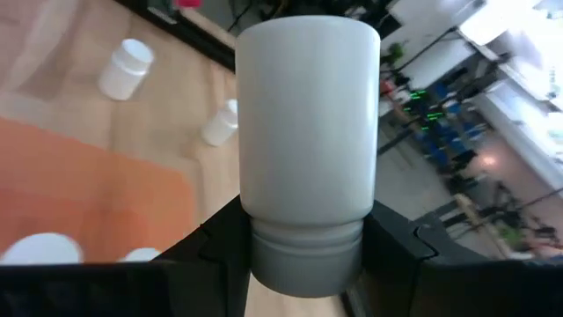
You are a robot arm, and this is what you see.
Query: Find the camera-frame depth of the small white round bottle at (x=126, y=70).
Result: Its depth is about 13.1 inches.
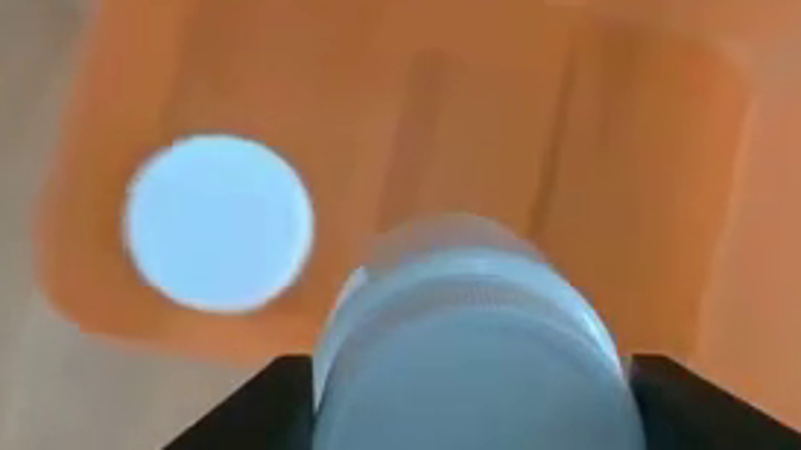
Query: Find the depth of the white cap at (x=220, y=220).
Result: Its depth is about 7.7 inches.
